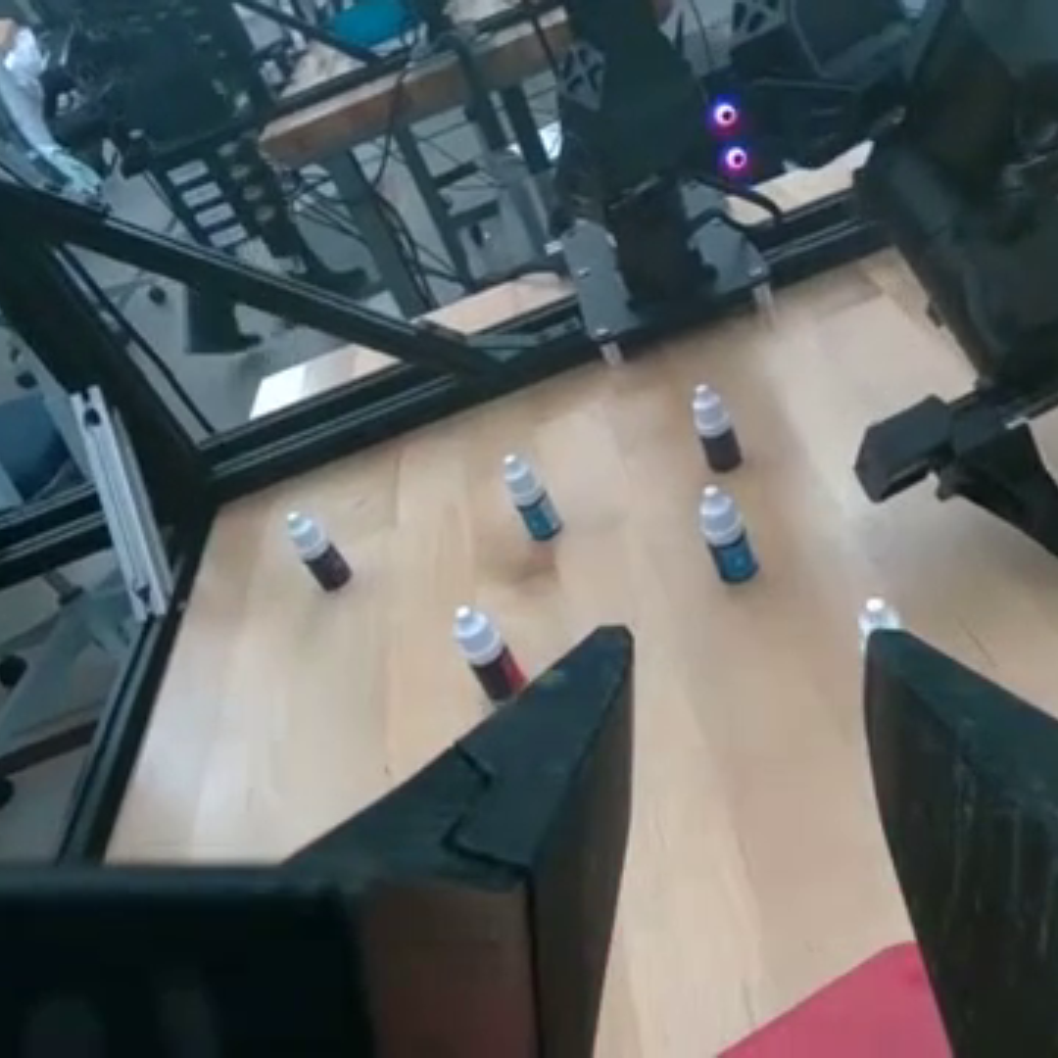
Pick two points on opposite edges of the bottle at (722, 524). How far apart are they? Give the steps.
True size ≈ 4.8 cm
Edge pixels: (708, 485), (742, 579)
Size in the image = sqrt((742 - 708)^2 + (579 - 485)^2) = 100 px
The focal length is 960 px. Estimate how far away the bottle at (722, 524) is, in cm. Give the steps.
Depth = focal length * true size / size in the image = 960 * 4.8 / 100 = 46.1 cm
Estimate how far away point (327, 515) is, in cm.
60.7
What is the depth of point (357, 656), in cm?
48.9
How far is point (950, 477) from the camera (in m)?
0.39
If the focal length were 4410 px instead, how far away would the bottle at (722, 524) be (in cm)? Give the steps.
Depth = focal length * true size / size in the image = 4410 * 4.8 / 100 = 211.7 cm
